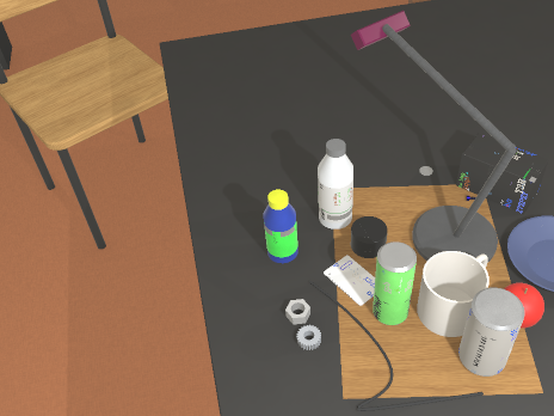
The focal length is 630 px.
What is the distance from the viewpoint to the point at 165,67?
55.83 inches

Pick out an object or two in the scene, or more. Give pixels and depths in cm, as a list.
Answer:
- can (491, 331): 77.0 cm
- gear (308, 342): 89.3 cm
- mug (450, 283): 94.7 cm

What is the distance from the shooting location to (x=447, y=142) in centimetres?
118.7

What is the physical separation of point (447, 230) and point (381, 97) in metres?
0.394

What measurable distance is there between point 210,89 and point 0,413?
107.1 centimetres

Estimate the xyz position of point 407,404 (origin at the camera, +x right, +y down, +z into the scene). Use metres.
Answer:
(0.174, 0.261, 0.827)

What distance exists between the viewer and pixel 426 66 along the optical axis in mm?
877

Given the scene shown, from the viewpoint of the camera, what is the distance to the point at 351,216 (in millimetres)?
1059

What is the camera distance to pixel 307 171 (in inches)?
45.51

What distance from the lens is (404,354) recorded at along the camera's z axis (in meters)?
0.882

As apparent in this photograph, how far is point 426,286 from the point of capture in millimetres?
858

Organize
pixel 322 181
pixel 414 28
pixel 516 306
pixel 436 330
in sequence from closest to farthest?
pixel 516 306 < pixel 436 330 < pixel 322 181 < pixel 414 28

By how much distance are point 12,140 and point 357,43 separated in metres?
1.985

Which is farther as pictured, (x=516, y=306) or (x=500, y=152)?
(x=500, y=152)

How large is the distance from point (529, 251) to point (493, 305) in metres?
0.247

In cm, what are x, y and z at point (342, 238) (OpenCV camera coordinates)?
(10.8, 5.1, 103.9)

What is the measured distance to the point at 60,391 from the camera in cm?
175.9

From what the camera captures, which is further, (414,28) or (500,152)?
(414,28)
